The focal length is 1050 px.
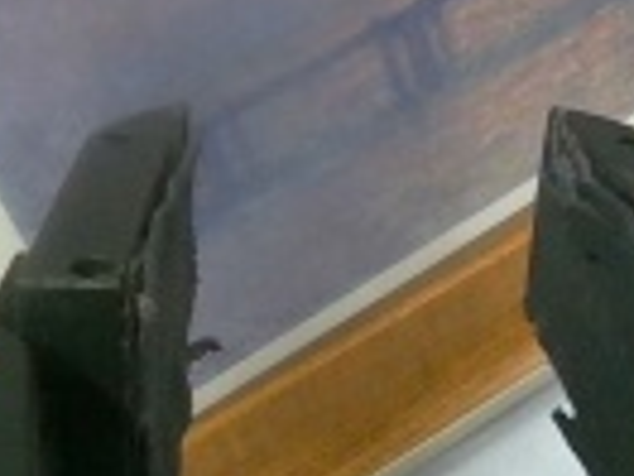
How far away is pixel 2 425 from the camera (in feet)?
0.20

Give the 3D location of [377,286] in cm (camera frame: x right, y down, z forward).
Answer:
(1.0, 0.8, 18.8)

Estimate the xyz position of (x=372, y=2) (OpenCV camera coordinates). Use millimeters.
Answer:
(9, -38, 167)

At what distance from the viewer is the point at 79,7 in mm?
139

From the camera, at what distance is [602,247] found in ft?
0.29

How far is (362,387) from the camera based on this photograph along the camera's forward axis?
0.19 m

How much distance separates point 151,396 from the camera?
0.255ft

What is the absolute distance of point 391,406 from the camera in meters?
0.19

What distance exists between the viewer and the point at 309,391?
0.610 ft

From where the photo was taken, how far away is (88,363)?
74mm

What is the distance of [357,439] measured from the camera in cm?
19.2

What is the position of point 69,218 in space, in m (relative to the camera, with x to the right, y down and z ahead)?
(-0.020, -0.002, 0.083)
